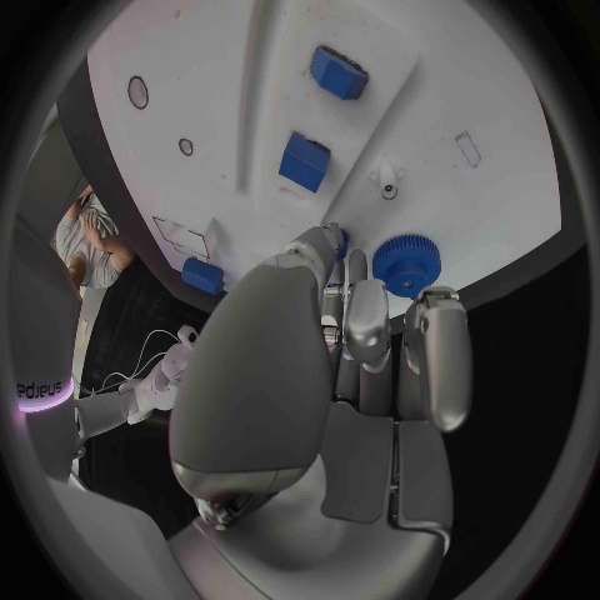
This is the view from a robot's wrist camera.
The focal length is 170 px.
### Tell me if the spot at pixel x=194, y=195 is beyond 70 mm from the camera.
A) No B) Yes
B

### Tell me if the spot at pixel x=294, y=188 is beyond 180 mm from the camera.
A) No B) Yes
A

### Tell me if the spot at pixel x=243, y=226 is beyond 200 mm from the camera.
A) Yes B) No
B

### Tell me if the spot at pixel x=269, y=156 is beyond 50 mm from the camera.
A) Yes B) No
A

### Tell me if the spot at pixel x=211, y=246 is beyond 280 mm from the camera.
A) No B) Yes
A

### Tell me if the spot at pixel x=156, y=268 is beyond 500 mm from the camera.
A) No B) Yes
A

